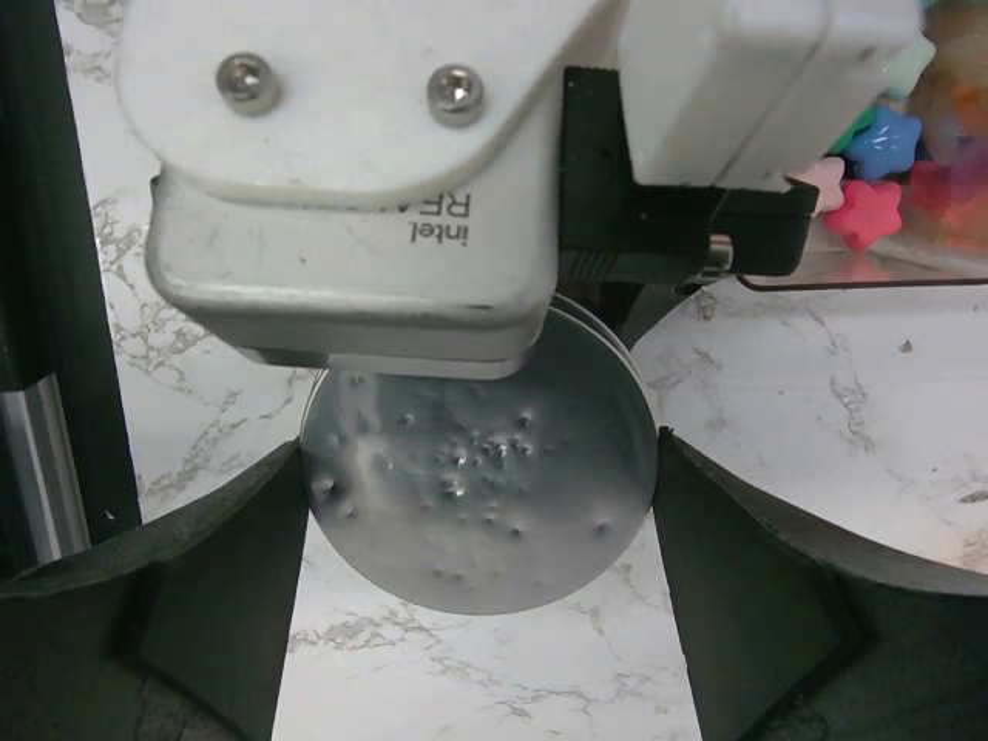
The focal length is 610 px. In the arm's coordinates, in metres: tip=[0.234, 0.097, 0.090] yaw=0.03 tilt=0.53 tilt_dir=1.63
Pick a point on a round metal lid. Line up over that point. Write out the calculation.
Round metal lid: at (482, 497)
Where the gripper would land: (483, 456)
Error right in the image ≈ 0.000 m
Error up in the image ≈ -0.006 m
Image right, in the arm's axes = (cos(yaw), sin(yaw)) = (cos(0.03), sin(0.03)) = (1.000, 0.030)
Image up, in the arm's axes = (-sin(yaw), cos(yaw)) = (-0.030, 1.000)
Move = error right × image right + error up × image up = 0.000 × (1.000, 0.030) + (-0.006) × (-0.030, 1.000) = (0.000, -0.006) m
New position = tip + move = (0.234, 0.097) + (0.000, -0.006) = (0.234, 0.091) m
Distance to move = √(0.000² + (-0.006)²) = 0.006 m
Already lined up (within 0.02 m)? 0.006 < 0.02, so yes
